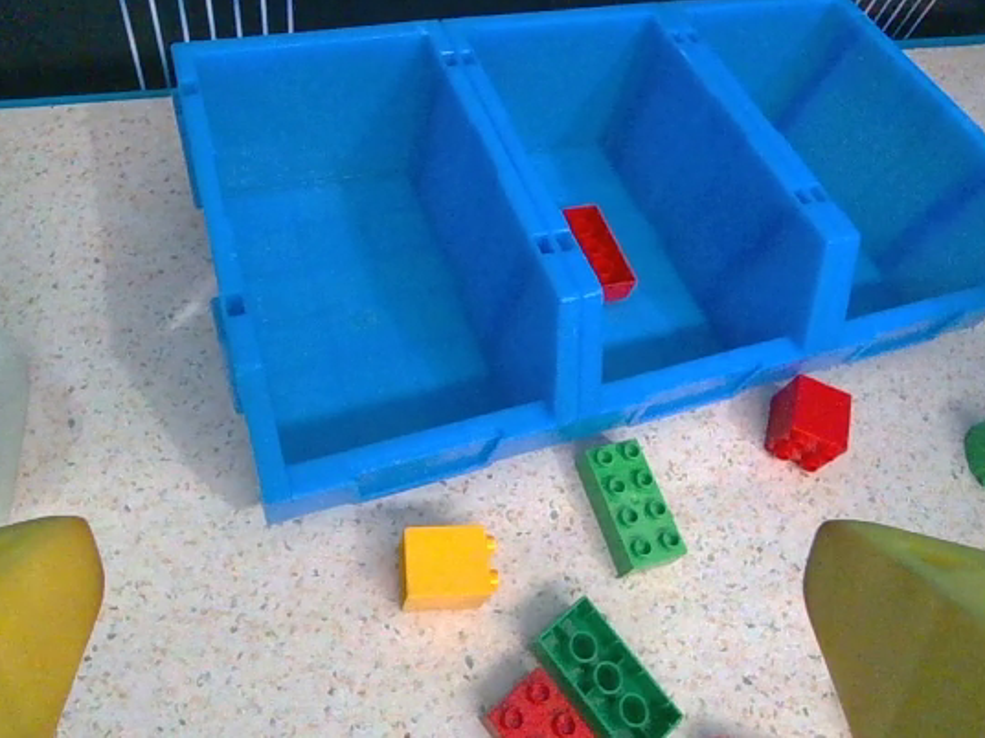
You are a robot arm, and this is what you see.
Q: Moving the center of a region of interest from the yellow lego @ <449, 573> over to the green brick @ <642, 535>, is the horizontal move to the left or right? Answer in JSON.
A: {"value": "right"}
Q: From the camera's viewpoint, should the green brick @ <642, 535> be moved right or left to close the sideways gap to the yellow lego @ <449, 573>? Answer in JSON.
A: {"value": "left"}
